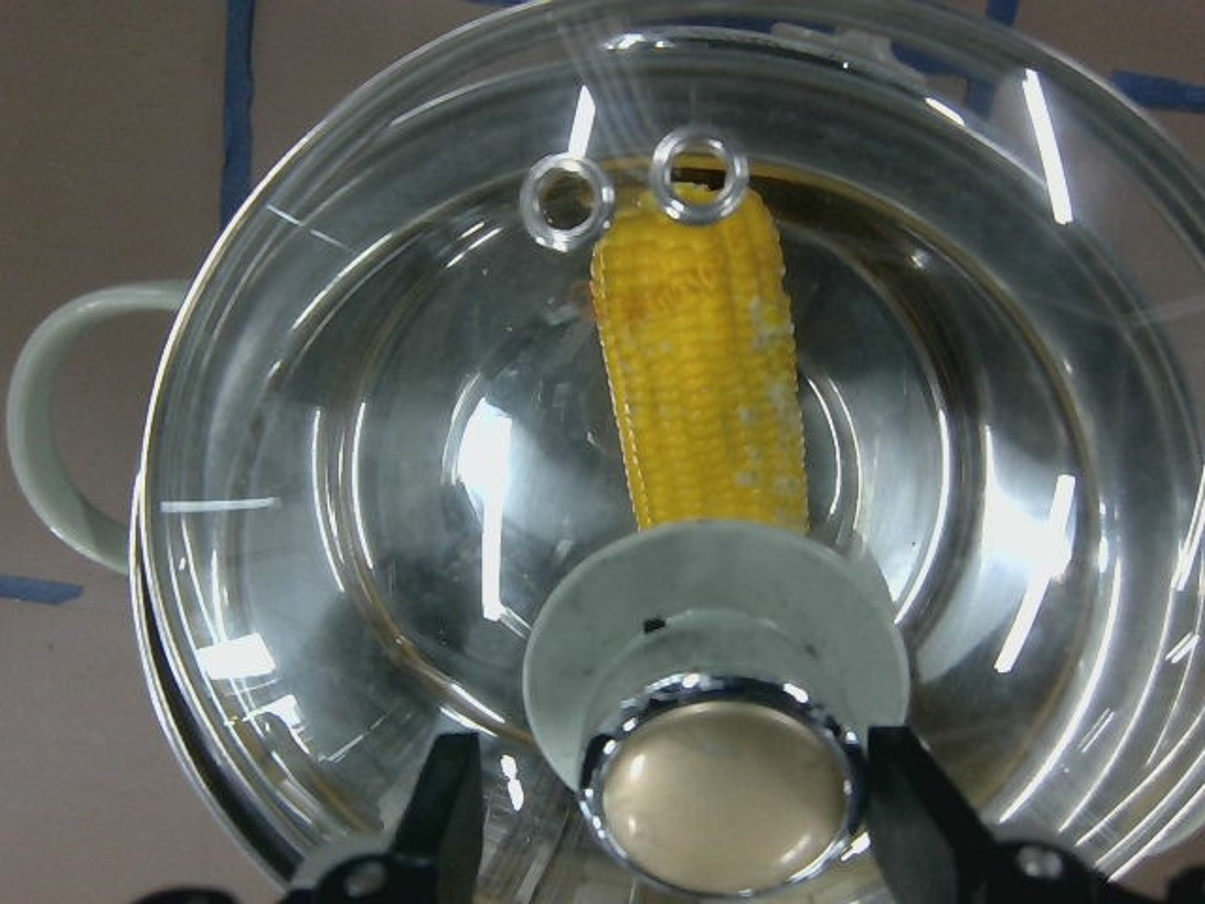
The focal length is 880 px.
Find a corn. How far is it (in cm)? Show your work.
Pixel: (691, 306)
Endpoints: (609, 372), (792, 355)
Size in the image = √((792 − 609)² + (372 − 355)²) = 184 px
Physical size ≈ 4.8 cm
Distance from the camera = focal length × physical size ÷ size in the image = 880 × 4.8 ÷ 184 = 23.0 cm
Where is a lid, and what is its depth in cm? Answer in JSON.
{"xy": [390, 451], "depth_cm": 26.4}
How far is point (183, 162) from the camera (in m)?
0.296
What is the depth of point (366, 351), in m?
0.228
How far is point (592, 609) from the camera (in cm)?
15.8
